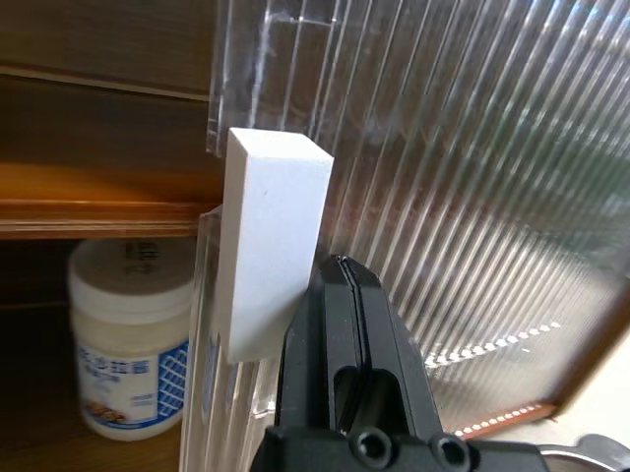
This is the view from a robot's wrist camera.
> How much distance separates the camera from the point at (292, 391)? Answer in centimeters.
6.5
> How much distance separates the camera from the point at (456, 136)? Answer in centimeters.
13.5
> How much distance separates the camera from the point at (238, 133)? Answer in centimeters.
8.5
